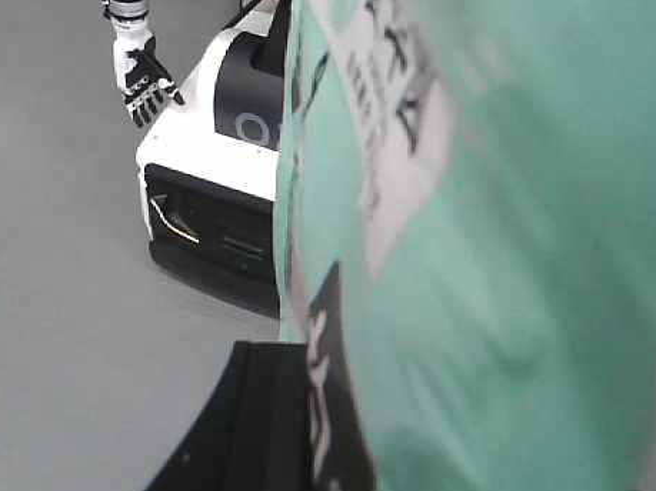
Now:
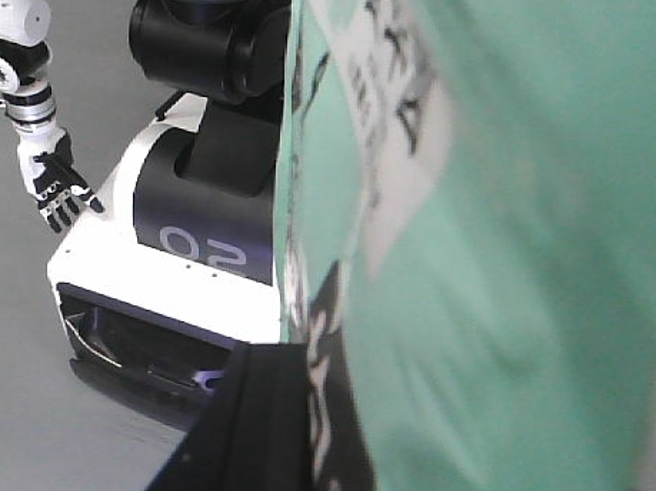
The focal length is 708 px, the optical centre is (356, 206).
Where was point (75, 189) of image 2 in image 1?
[161, 81]
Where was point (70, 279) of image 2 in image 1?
[157, 161]
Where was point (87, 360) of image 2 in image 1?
[168, 240]
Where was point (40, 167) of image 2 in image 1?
[132, 62]
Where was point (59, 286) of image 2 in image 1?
[147, 168]
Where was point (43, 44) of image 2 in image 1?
out of view
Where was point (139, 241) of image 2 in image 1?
[216, 130]
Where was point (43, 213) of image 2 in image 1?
[129, 108]
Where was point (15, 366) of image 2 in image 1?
[97, 254]
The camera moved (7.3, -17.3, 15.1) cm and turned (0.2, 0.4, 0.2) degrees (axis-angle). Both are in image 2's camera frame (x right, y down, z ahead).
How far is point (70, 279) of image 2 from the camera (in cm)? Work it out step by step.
Match in image 1: (157, 161)
Lens distortion: small
Corrected for the turn = (157, 161) rotated by (-0.2, -0.4, -0.2) degrees = (152, 164)
Disparity in y = 164 - 279 = -115 px
Pixels from centre = 164 - 206 = -42 px
Depth = (focal length × move down - pixels from centre × move ahead) / disparity = (708 × (-17.3) - (-42) × 15.1) / (-115) = (-12248.4 - (-634.2)) / (-115) = -11614.2 / (-115) = 101.0 cm
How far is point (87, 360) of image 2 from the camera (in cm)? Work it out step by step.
Match in image 1: (168, 240)
Lens distortion: small
Corrected for the turn = (168, 240) rotated by (-0.2, -0.4, -0.2) degrees = (163, 243)
Disparity in y = 243 - 360 = -117 px
Pixels from centre = 243 - 206 = 37 px
Depth = (focal length × move down - pixels from centre × move ahead) / disparity = (708 × (-17.3) - 37 × 15.1) / (-117) = (-12248.4 - 558.7) / (-117) = -12807.1 / (-117) = 109.5 cm
